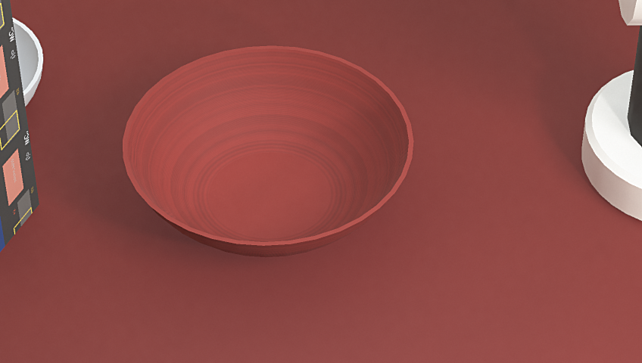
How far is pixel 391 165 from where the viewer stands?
1.288 metres

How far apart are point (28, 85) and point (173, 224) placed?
0.650 feet

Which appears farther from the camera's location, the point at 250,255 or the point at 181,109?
the point at 181,109

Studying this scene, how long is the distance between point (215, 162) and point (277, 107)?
0.058 metres

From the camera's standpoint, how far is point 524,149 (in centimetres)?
134.6

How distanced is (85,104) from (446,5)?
0.272 m

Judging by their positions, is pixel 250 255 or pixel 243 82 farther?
pixel 243 82

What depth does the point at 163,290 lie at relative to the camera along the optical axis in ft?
4.123

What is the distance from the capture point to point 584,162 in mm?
1324

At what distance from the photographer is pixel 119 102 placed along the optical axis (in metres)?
1.381

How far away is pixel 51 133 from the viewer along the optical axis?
1.359m

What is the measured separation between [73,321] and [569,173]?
0.341 meters

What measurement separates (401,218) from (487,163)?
0.077 m

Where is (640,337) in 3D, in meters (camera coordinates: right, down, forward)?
(0.194, 0.095, 1.227)

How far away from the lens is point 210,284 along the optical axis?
1.260 m

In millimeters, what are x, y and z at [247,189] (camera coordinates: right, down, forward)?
(-48, 5, 1314)

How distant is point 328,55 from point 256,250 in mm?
175

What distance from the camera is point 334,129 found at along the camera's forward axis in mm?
1336

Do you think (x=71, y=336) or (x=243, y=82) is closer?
(x=71, y=336)

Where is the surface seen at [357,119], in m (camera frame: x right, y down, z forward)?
(0.024, -0.041, 1.328)

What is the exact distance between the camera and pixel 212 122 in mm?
1339
